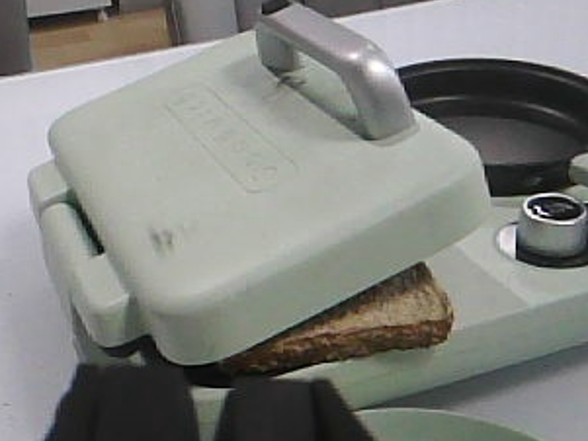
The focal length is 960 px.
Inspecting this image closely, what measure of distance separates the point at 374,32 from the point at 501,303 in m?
0.551

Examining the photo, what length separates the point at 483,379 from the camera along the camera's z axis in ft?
1.647

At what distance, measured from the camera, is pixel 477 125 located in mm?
644

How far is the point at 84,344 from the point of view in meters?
0.461

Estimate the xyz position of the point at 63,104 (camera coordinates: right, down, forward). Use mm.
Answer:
(-201, -102, 829)

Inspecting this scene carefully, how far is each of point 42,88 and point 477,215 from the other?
21.43 inches

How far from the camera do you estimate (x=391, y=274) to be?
16.47 inches

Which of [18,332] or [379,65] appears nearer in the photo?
[379,65]

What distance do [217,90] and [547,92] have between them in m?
0.238

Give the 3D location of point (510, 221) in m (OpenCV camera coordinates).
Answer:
(0.115, 0.001, 0.526)

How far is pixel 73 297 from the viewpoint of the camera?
17.65 inches

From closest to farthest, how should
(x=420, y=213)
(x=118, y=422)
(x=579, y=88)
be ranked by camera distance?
(x=118, y=422)
(x=420, y=213)
(x=579, y=88)

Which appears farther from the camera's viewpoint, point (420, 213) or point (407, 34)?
point (407, 34)

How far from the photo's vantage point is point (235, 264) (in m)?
0.402

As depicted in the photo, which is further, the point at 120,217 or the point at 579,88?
the point at 579,88

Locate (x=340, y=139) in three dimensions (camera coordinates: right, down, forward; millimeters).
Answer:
(22, -39, 460)

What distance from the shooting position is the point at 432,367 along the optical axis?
451mm

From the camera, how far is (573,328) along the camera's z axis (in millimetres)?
483

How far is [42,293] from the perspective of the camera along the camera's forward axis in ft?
1.897

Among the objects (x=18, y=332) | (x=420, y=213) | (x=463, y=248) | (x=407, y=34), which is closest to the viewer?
(x=420, y=213)

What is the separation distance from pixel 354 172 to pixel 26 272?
0.862 ft

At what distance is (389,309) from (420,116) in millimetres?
96

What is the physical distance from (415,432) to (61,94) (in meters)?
0.520
